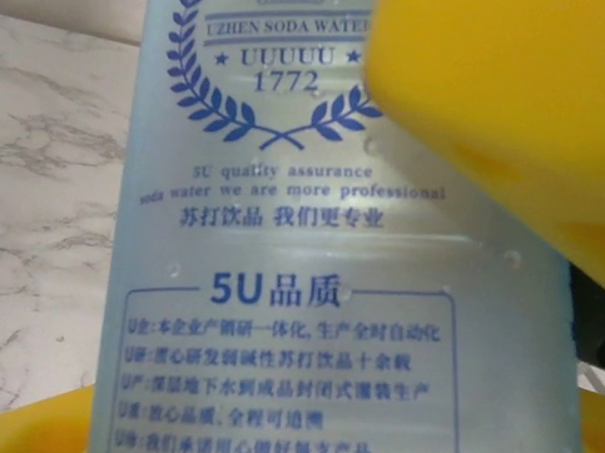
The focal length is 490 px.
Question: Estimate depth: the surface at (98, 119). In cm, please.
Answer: Looks like 40.8 centimetres.

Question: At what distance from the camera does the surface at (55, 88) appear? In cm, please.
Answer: Around 40.7 centimetres.

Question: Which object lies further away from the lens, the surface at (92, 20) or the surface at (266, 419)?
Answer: The surface at (92, 20) is more distant.

